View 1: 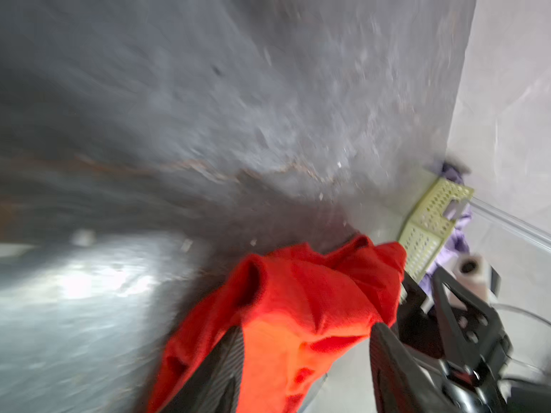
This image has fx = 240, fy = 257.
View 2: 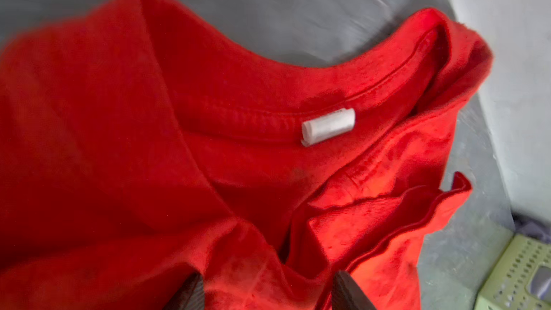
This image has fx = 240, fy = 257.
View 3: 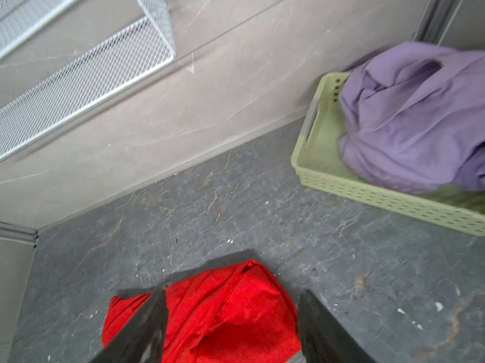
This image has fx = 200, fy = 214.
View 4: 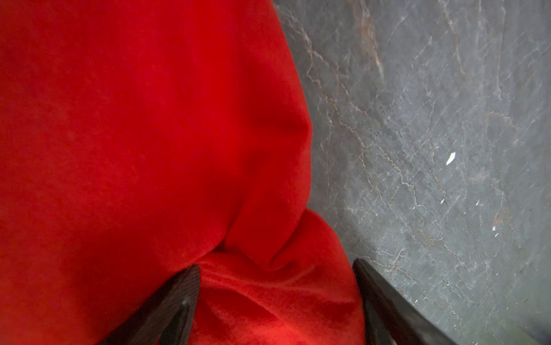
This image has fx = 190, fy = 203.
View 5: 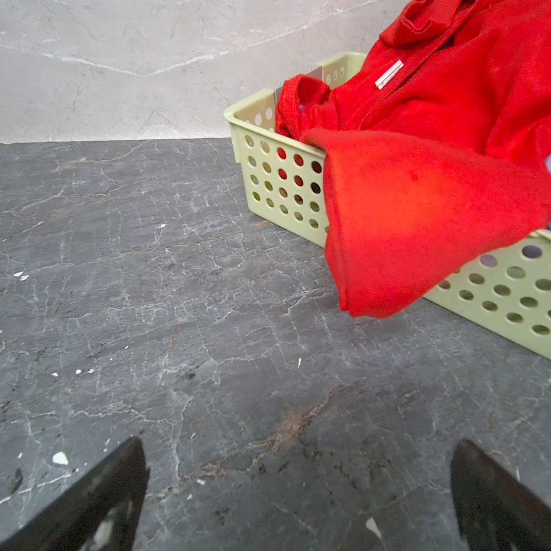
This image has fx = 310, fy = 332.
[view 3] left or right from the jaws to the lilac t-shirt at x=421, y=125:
Right.
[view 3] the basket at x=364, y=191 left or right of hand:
Right.
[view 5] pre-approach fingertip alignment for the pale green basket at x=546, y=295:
13.9 cm to the right, 0.0 cm up.
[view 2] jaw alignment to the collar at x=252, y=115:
0.5 cm to the left, 5.7 cm up.
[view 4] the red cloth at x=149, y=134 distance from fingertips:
8.1 cm.
